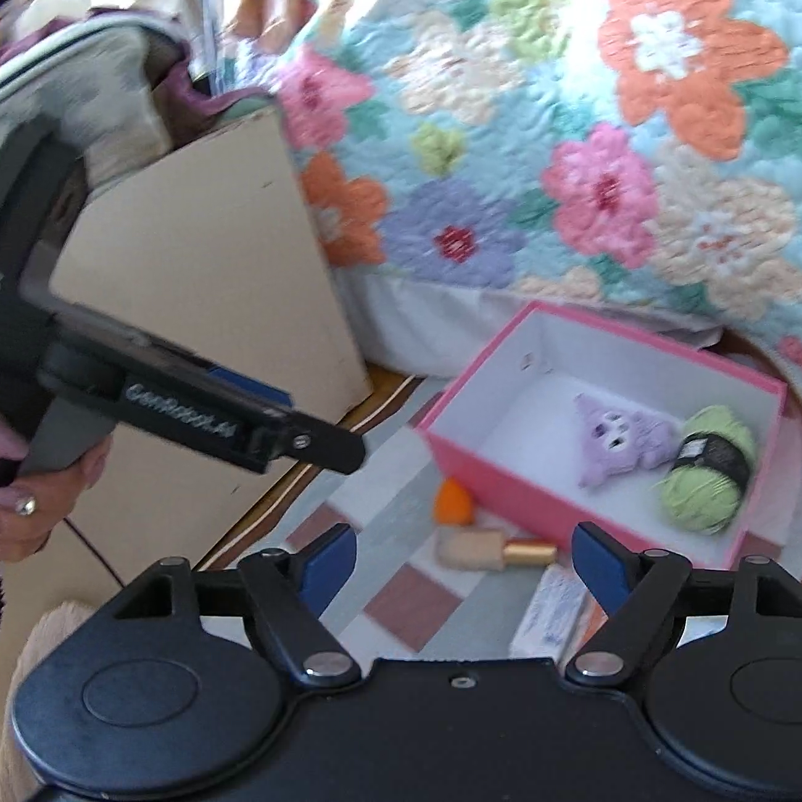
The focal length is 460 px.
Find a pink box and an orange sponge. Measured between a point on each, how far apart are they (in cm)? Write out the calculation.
Pink box: pixel (503, 430), depth ≈ 52.5 cm
Orange sponge: pixel (452, 505), depth ≈ 43.5 cm
Offset across the image ≈ 9.1 cm
Depth offset = 52.5 − 43.5 = 9.0 cm
Straight-line distance = √(offset across the image² + depth offset²) = √(9.1² + 9.0²) = 12.8 cm
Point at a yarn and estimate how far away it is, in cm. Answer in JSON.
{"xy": [702, 491], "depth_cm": 36.2}
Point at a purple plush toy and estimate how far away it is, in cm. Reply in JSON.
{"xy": [620, 441], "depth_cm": 44.5}
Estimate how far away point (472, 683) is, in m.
0.056
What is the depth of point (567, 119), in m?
0.392
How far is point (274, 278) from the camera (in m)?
0.434
